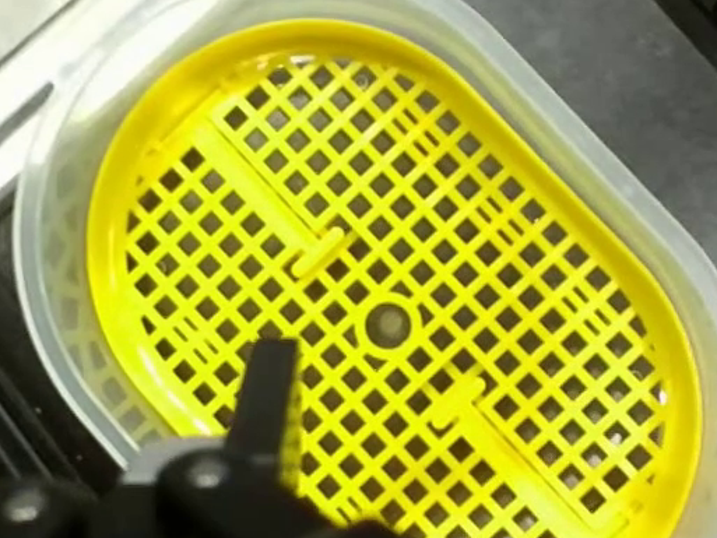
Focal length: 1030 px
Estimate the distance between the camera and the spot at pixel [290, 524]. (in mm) 103
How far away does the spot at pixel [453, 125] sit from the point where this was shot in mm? 366
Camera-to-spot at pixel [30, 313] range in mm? 323
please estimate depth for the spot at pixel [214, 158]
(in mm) 371
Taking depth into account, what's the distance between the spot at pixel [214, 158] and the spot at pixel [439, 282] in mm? 93
